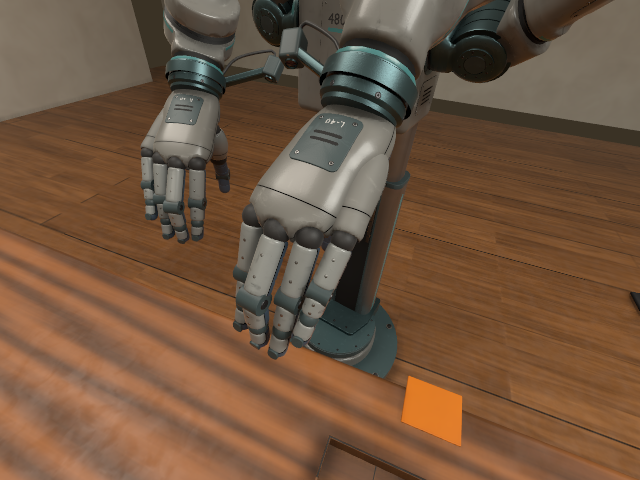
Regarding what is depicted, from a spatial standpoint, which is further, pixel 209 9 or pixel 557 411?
pixel 557 411

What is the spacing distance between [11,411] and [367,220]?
54.4 cm

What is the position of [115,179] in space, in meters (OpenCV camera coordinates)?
(-1.519, -0.449, 2.250)

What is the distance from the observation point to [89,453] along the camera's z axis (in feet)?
1.216

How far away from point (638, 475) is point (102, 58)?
17.685 ft

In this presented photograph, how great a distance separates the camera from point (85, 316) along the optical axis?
1.691 ft

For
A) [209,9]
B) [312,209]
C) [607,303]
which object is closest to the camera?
[312,209]

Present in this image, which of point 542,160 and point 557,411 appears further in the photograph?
point 542,160

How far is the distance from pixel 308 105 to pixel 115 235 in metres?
1.642

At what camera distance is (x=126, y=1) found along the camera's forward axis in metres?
3.700

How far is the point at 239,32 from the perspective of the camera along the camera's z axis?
16.416 ft

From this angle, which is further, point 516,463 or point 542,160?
point 542,160

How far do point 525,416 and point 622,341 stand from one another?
0.730 m

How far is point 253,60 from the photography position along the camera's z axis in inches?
204.37

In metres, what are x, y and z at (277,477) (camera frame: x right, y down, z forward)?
(-0.051, 0.285, 0.364)

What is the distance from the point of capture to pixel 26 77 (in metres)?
3.019

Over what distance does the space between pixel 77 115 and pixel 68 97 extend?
48.3 centimetres

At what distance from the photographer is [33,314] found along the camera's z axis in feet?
1.681

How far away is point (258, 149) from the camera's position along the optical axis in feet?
9.173

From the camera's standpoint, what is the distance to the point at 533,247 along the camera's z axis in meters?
1.926

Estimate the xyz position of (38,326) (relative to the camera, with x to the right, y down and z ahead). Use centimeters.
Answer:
(-46.1, 14.2, 49.6)

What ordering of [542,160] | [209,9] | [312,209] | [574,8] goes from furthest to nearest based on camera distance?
[542,160]
[574,8]
[209,9]
[312,209]

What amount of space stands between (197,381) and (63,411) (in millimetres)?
169
